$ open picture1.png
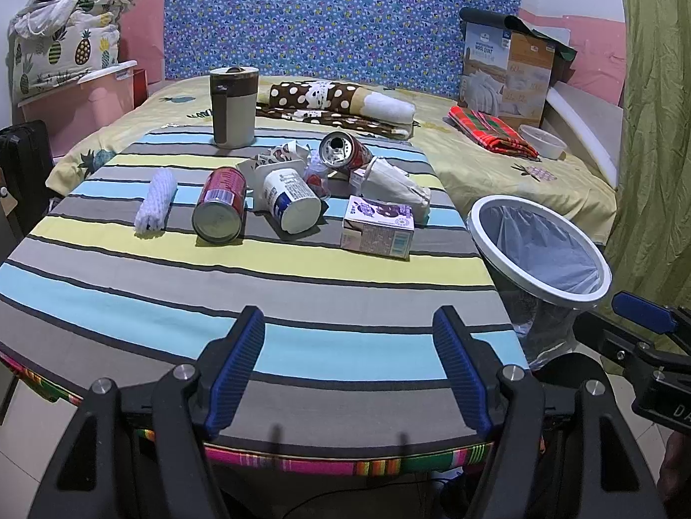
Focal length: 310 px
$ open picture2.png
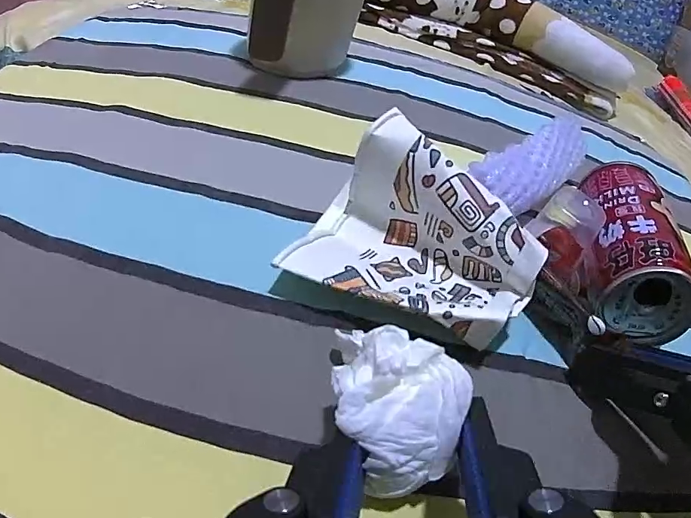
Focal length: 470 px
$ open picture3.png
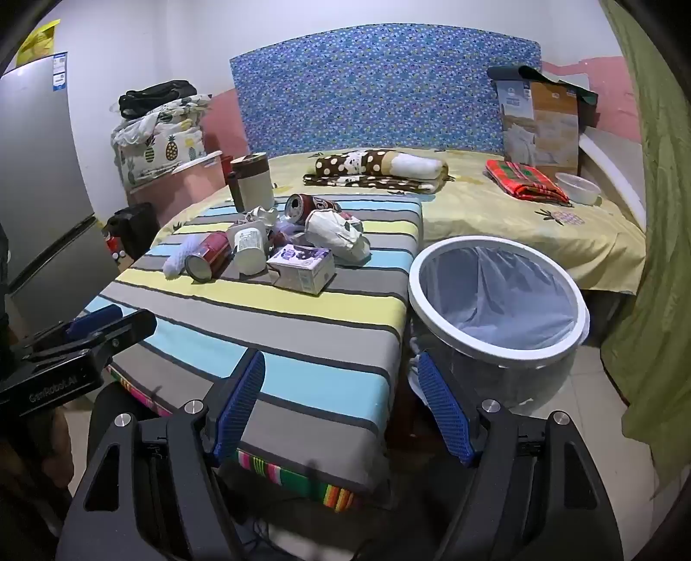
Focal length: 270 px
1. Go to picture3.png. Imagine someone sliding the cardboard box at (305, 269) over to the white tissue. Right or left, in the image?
left
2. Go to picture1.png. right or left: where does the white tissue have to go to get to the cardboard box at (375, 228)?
right
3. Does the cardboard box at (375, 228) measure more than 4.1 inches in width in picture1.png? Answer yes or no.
No
